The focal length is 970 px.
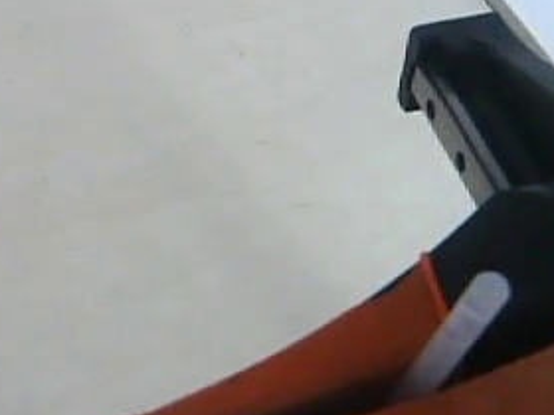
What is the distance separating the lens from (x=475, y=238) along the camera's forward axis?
0.551 feet

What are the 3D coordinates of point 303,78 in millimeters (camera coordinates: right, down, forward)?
(16, -78, 594)

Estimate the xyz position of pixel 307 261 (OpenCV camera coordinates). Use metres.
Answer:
(0.016, 0.028, 0.499)

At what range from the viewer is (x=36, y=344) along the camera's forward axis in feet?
1.214

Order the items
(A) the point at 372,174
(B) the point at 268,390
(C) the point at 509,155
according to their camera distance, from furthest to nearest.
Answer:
(A) the point at 372,174 > (C) the point at 509,155 > (B) the point at 268,390

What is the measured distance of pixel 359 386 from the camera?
16.5 cm

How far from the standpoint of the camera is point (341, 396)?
165 mm

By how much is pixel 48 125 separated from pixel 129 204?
0.051m

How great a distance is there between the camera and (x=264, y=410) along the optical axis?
165mm

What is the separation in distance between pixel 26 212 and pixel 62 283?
0.115 ft

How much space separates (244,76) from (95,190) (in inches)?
5.99

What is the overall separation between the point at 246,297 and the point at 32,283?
0.364 feet

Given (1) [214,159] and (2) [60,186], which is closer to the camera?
(2) [60,186]

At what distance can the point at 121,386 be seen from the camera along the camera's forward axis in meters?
0.383

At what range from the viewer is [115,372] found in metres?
0.385

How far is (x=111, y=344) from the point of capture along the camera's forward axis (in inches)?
15.46

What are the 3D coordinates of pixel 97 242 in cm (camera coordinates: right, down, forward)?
(-7.8, 1.5, 41.9)

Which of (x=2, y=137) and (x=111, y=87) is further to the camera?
(x=111, y=87)

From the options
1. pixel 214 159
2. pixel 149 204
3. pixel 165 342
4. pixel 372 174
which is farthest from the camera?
pixel 372 174

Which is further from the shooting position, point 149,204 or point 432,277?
point 149,204

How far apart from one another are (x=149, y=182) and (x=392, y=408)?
0.313 meters

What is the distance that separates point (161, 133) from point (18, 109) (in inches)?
3.04

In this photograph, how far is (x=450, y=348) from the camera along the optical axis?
0.162 m
